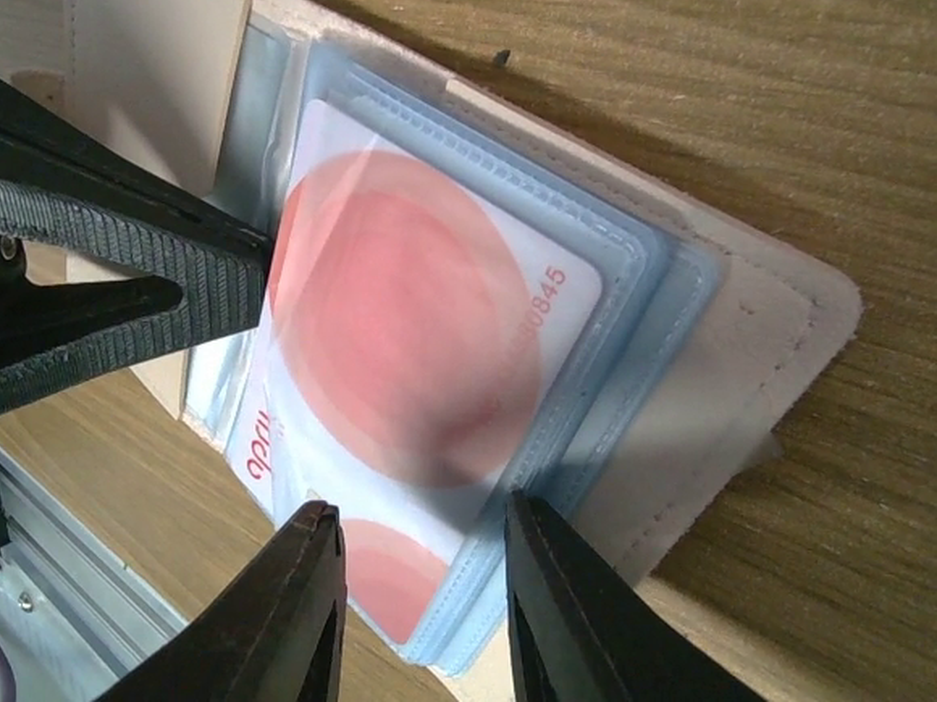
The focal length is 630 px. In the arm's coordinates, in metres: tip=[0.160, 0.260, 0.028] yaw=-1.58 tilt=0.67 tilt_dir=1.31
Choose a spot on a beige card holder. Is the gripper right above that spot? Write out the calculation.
Beige card holder: pixel (159, 7)
Going straight down, the gripper lands at: (454, 510)
Gap right in the picture ≈ -0.078 m
Gap up in the picture ≈ 0.083 m
Picture right, in the arm's axes = (cos(yaw), sin(yaw)) = (cos(-1.58), sin(-1.58)) = (-0.009, -1.000)
Picture up, in the arm's axes = (-sin(yaw), cos(yaw)) = (1.000, -0.009)
Move = gap right × picture right + gap up × picture up = -0.078 × (-0.009, -1.000) + 0.083 × (1.000, -0.009) = (0.084, 0.077) m
New position = tip + move = (0.160, 0.260) + (0.084, 0.077) = (0.244, 0.337) m
Length of the move = √(0.084² + 0.077²) = 0.114 m
Lined up (within 0.02 m)? 0.114 ≥ 0.02, so no
